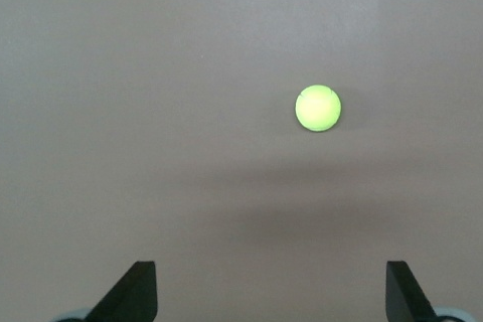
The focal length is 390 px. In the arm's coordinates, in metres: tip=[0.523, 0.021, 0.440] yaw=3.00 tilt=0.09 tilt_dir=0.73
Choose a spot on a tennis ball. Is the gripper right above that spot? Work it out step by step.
Tennis ball: pixel (317, 103)
Going straight down, the gripper lands at: (306, 119)
Error right in the picture: about 0.016 m
Error up in the picture: about 0.023 m
Picture right, in the arm's axes = (cos(yaw), sin(yaw)) = (cos(3.00), sin(3.00)) = (-0.990, 0.141)
Picture up, in the arm's axes = (-sin(yaw), cos(yaw)) = (-0.141, -0.990)
Move = error right * picture right + error up * picture up = 0.016 * (-0.990, 0.141) + 0.023 * (-0.141, -0.990) = (-0.019, -0.021) m
Goal = tip + move = (0.523, 0.021) + (-0.019, -0.021) = (0.504, 0.000) m
Length of the move = sqrt((-0.019)^2 + (-0.021)^2) = 0.028 m
Lined up (within 0.02 m)? 0.028 >= 0.02, so no
